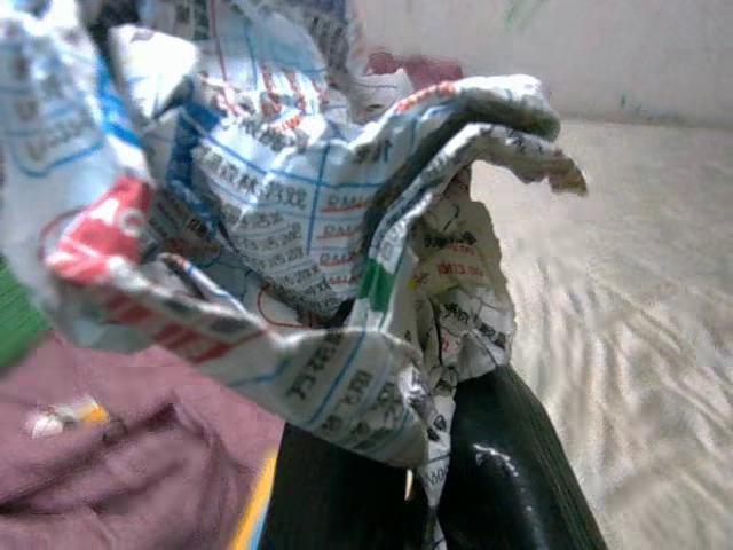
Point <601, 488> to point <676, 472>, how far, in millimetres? 77
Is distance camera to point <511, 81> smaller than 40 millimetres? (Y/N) N
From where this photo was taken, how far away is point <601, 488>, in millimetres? 431
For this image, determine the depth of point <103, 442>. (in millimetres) 419
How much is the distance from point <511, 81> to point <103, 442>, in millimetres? 473
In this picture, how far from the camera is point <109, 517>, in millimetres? 393
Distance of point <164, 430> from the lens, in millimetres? 429
